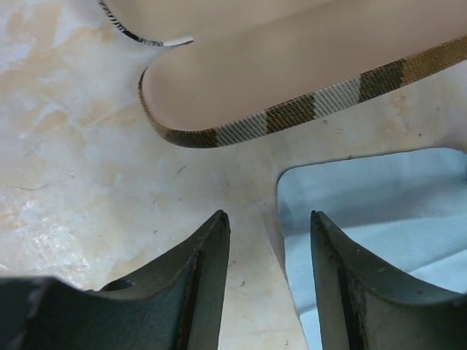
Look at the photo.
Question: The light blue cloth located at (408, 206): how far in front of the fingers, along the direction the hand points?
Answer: 2.4 cm

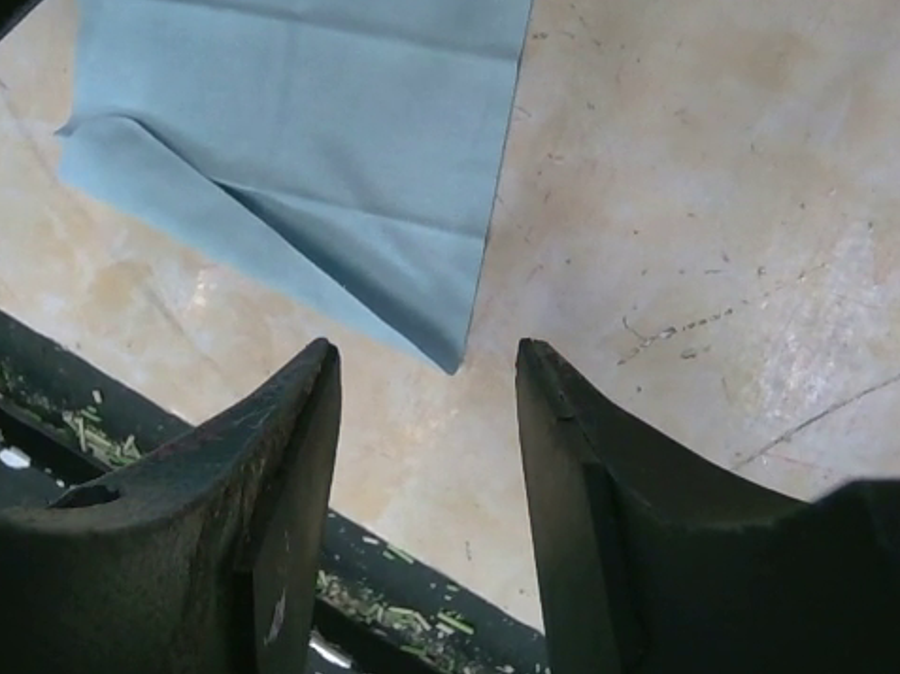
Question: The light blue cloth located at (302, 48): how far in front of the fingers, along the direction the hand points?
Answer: 9.8 cm

